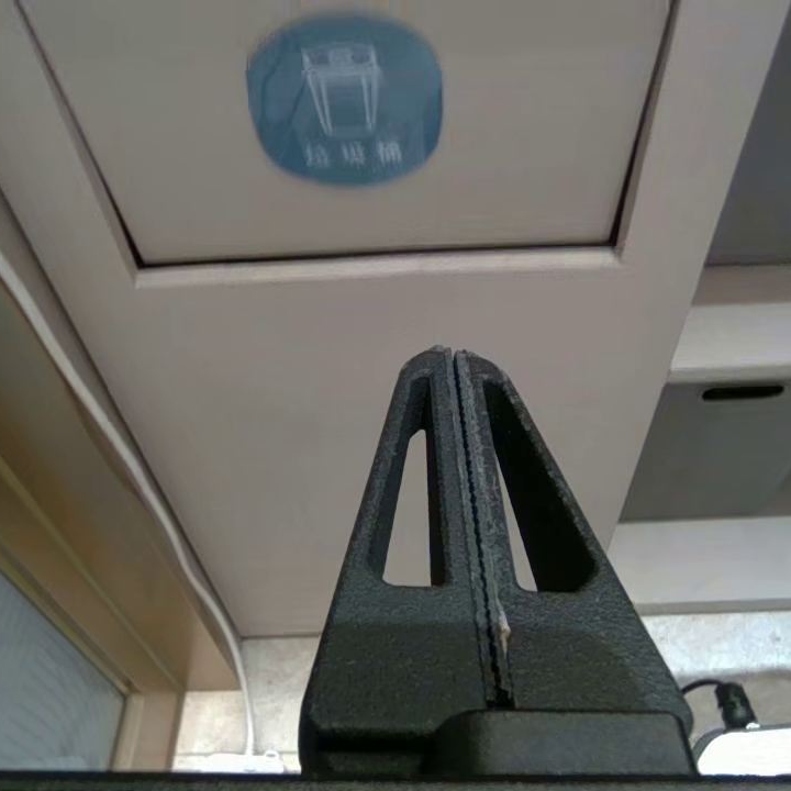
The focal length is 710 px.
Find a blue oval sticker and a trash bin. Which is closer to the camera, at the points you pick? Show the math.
Blue oval sticker: at (342, 69), depth ≈ 34.2 cm
Trash bin: at (733, 432), depth ≈ 72.6 cm
Depths: 34.2 < 72.6
Answer: blue oval sticker
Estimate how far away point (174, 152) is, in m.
0.381
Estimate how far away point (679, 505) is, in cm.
84.8
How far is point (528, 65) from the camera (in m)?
0.340
